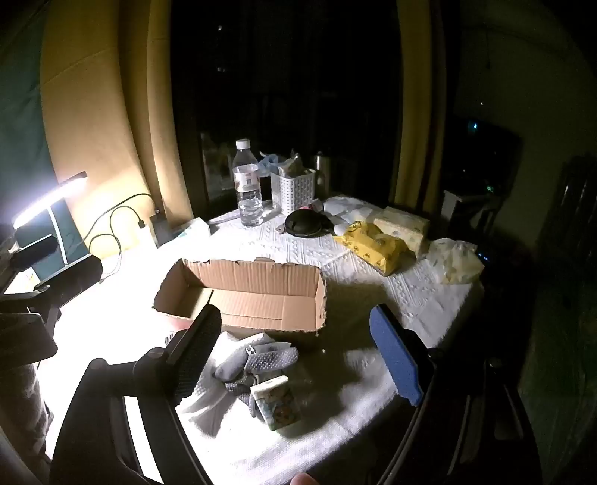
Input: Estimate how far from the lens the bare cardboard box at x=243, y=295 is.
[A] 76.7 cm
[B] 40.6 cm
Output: B
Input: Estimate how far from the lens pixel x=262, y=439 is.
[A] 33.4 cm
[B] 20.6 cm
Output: B
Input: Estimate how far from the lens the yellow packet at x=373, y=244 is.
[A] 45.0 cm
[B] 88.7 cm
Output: A
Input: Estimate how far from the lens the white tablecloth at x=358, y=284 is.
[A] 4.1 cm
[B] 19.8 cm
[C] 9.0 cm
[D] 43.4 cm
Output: D
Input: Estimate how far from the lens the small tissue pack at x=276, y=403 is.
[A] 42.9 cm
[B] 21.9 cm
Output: B
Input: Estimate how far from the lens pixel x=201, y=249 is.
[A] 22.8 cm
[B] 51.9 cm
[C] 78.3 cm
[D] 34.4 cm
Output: B
